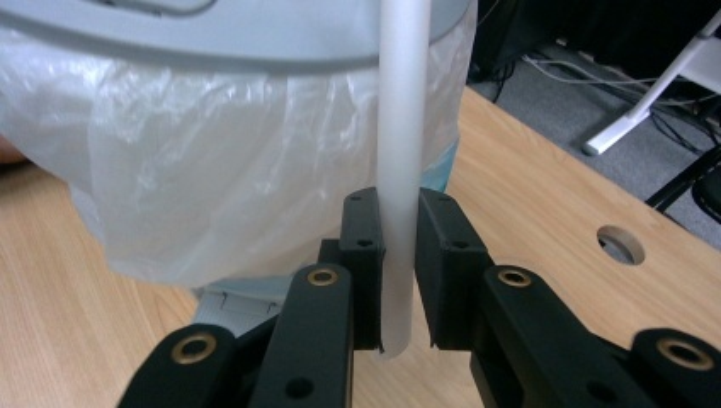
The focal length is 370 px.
Check which of the point at column 80, row 379 and the point at column 289, row 240 is farther from the camera.
The point at column 80, row 379
Pick the nearer of the point at column 631, row 296 and the point at column 645, row 141.
The point at column 631, row 296
Pick the nearer of the point at column 456, row 390 and the point at column 619, row 123.
The point at column 456, row 390
